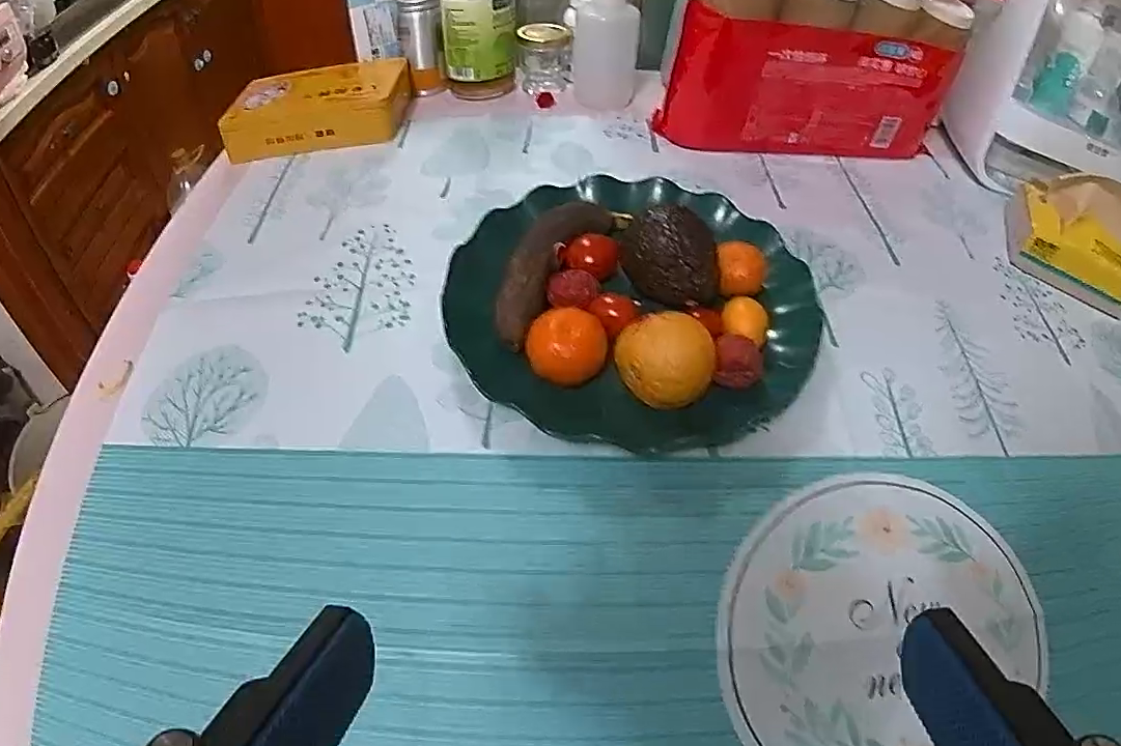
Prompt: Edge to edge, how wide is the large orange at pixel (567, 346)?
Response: Best guess: 46 millimetres.

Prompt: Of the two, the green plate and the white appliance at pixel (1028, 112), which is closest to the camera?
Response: The green plate is closest.

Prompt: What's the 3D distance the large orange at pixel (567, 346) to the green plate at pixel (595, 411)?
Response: My estimate is 40 millimetres.

